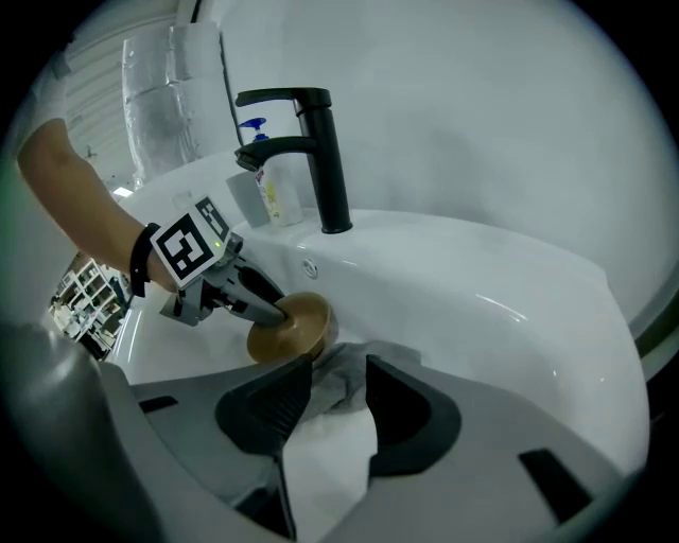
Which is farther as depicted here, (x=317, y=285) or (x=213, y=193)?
(x=213, y=193)

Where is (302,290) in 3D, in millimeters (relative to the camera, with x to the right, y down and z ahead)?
(-60, 29, 256)

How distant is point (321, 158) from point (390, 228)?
11.6 centimetres

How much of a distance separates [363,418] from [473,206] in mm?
277

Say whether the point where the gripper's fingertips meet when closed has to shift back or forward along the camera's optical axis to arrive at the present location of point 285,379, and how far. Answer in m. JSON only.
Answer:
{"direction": "back", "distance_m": 0.039}

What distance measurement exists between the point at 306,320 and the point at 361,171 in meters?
0.254

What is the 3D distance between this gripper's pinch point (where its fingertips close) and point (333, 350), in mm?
105

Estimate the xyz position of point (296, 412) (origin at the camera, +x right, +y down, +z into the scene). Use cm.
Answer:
(-2.5, 8.2, 7.5)

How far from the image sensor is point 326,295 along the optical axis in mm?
218

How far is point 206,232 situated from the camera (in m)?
0.139

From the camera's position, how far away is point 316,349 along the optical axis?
16.0 centimetres

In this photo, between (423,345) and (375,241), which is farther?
(375,241)

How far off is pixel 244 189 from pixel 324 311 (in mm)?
304

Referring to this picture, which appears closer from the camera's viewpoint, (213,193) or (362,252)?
(362,252)

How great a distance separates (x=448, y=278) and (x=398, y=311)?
0.055 meters

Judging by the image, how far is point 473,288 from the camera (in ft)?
0.331

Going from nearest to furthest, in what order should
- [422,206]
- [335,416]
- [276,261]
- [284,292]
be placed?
[335,416]
[422,206]
[276,261]
[284,292]

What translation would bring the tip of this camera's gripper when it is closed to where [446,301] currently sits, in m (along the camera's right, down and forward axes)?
(0.088, -0.031, 0.002)

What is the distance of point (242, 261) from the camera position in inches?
8.56

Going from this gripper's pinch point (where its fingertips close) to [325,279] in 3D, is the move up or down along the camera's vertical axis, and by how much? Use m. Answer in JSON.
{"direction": "up", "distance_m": 0.044}

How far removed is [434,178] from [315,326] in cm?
25.8

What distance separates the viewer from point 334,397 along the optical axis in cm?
14.7

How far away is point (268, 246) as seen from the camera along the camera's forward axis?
0.879ft

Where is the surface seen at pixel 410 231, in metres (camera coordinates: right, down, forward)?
(0.080, -0.046, 0.172)

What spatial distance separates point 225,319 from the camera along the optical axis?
311 mm

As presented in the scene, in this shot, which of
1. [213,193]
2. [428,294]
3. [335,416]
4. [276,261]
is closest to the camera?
[428,294]

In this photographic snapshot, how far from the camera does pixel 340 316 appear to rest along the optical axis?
21.7cm
